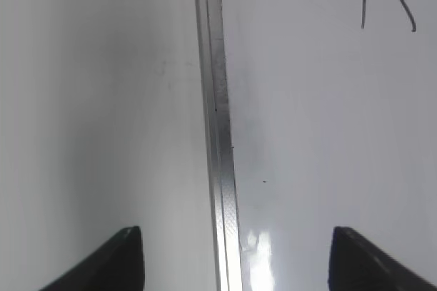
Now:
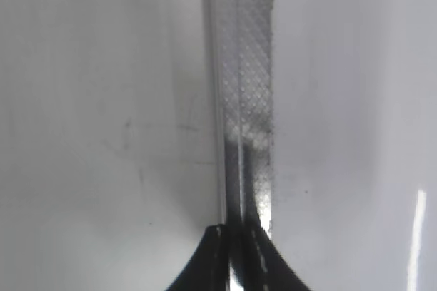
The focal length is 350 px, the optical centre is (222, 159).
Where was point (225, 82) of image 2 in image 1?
[204, 43]
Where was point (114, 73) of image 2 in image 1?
[159, 41]
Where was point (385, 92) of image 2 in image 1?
[272, 46]
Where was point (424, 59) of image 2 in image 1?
[287, 32]
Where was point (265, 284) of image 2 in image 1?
on the gripper
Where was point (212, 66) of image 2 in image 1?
[199, 38]
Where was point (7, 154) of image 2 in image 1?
[114, 74]
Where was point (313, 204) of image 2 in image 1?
[246, 96]
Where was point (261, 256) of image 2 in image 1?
on the gripper
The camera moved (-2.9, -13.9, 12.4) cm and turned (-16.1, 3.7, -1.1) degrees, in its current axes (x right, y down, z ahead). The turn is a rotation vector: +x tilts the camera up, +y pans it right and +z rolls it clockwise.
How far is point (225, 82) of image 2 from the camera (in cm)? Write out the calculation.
Match in image 1: (204, 43)
Lens distortion: small
With the camera's turn undone = (204, 43) rotated by (16.1, -3.7, 1.1) degrees = (180, -83)
Shift in y = -83 - 82 = -165 px
Pixels from centre = -83 - 159 = -242 px
Depth = (focal length * move down - pixels from centre * move ahead) / shift = (350 * (-13.9) - (-242) * 12.4) / (-165) = (-4865 - (-3000.8)) / (-165) = -1864.2 / (-165) = 11.3 cm
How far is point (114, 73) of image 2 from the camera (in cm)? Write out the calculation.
Match in image 1: (159, 41)
Lens distortion: small
With the camera's turn undone = (159, 41) rotated by (16.1, -3.7, 1.1) degrees = (127, -88)
Shift in y = -88 - 73 = -161 px
Pixels from centre = -88 - 159 = -247 px
Depth = (focal length * move down - pixels from centre * move ahead) / shift = (350 * (-13.9) - (-247) * 12.4) / (-161) = (-4865 - (-3062.8)) / (-161) = -1802.2 / (-161) = 11.2 cm
